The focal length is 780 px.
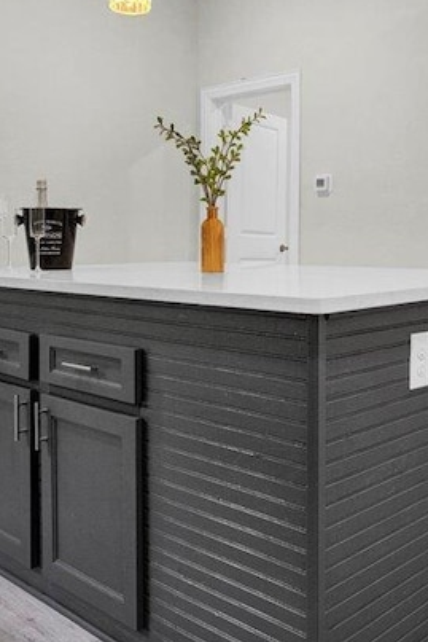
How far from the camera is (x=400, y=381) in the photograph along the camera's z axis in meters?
1.72

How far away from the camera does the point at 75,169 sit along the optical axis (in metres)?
5.56

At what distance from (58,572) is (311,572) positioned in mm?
922

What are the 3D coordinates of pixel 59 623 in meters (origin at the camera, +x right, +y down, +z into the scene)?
(-0.41, 0.81, 2.20)

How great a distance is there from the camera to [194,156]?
2.29m

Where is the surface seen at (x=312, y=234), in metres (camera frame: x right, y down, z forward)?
(0.69, -0.61, 5.33)

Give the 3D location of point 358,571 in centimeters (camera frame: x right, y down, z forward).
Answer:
(30, 51, 165)

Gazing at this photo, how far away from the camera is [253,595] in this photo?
1.66 meters

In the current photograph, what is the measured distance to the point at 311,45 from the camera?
518cm

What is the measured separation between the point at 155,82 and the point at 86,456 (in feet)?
14.6

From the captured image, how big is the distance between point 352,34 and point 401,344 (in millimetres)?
3767

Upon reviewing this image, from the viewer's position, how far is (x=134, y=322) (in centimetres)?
189

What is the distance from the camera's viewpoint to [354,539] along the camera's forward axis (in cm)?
163

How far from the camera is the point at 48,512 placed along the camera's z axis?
87.4 inches

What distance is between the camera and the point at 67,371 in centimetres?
209

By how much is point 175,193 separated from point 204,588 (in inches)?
187

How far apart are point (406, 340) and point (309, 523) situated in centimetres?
47

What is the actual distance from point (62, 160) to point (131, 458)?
3.97m
